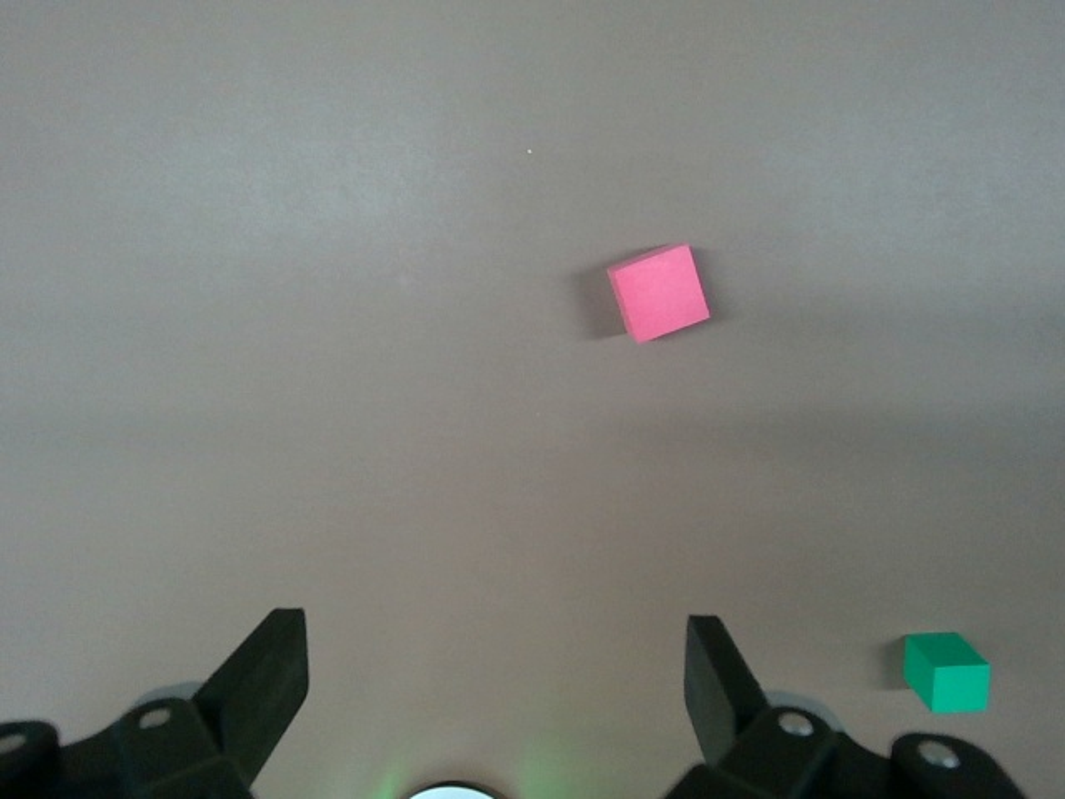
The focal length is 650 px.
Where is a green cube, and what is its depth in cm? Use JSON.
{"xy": [944, 669], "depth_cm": 57.9}
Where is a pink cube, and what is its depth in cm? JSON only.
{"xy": [656, 283], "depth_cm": 49.1}
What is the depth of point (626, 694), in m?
0.650
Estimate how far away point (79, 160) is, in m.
0.538
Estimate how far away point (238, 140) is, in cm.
53.0
